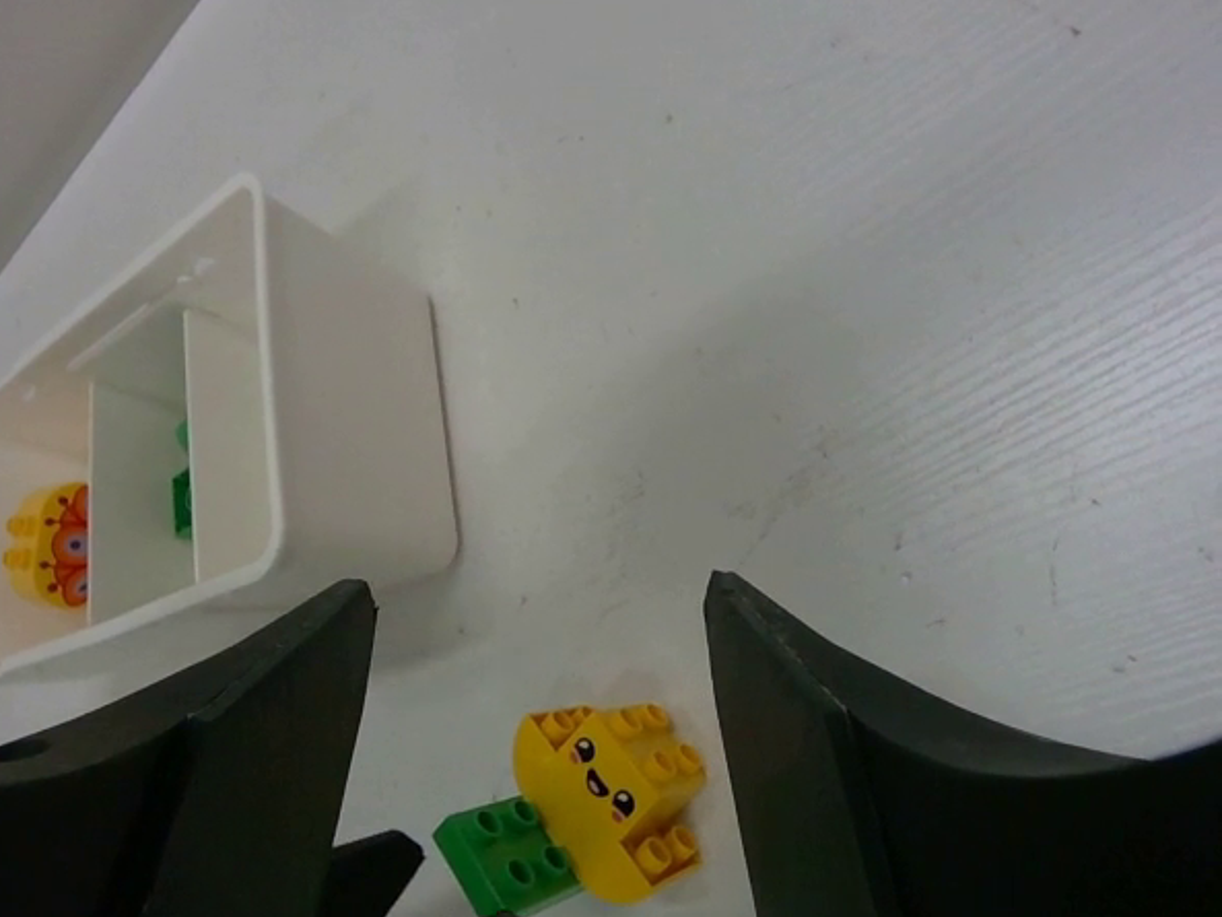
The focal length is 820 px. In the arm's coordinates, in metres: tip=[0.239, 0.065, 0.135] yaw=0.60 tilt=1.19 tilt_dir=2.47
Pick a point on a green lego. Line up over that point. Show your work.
Green lego: pixel (501, 854)
Spot straight below the gripper: (789, 618)
Error right in the image ~ -0.066 m
Error up in the image ~ -0.064 m
Image right, in the arm's axes = (cos(yaw), sin(yaw)) = (cos(0.60), sin(0.60)) = (0.825, 0.565)
Image up, in the arm's axes = (-sin(yaw), cos(yaw)) = (-0.565, 0.825)
Move = error right * image right + error up * image up = -0.066 * (0.825, 0.565) + (-0.064) * (-0.565, 0.825) = (-0.018, -0.090) m
Goal = tip + move = (0.239, 0.065) + (-0.018, -0.090) = (0.221, -0.025) m
Distance to move = sqrt((-0.018)**2 + (-0.090)**2) = 0.092 m
Lined up already (within 0.02 m)? 0.092 >= 0.02, so no
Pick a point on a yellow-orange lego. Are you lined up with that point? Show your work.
Yellow-orange lego: pixel (611, 775)
Spot straight below the gripper: (789, 618)
Error right in the image ~ -0.044 m
Error up in the image ~ -0.044 m
Image right, in the arm's axes = (cos(yaw), sin(yaw)) = (cos(0.60), sin(0.60)) = (0.825, 0.565)
Image up, in the arm's axes = (-sin(yaw), cos(yaw)) = (-0.565, 0.825)
Move = error right * image right + error up * image up = -0.044 * (0.825, 0.565) + (-0.044) * (-0.565, 0.825) = (-0.011, -0.061) m
Goal = tip + move = (0.239, 0.065) + (-0.011, -0.061) = (0.228, 0.004) m
Distance to move = sqrt((-0.011)**2 + (-0.061)**2) = 0.062 m
Lined up (within 0.02 m)? 0.062 >= 0.02, so no
